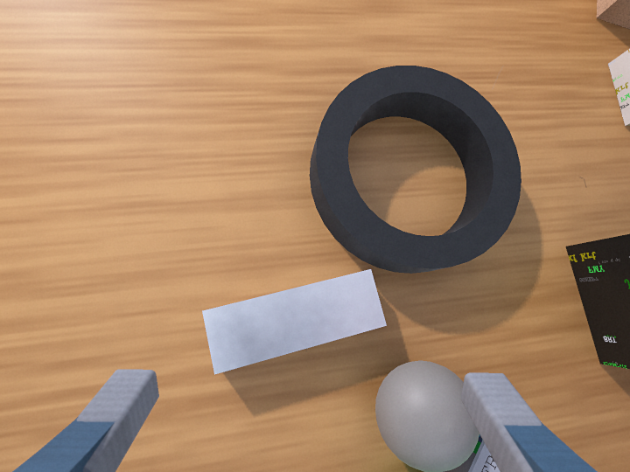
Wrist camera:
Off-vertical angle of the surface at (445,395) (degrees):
56 degrees
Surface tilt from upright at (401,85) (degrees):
90 degrees
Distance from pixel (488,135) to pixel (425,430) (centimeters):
14.3 cm
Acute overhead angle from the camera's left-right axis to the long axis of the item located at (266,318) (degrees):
14 degrees
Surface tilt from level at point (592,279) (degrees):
90 degrees
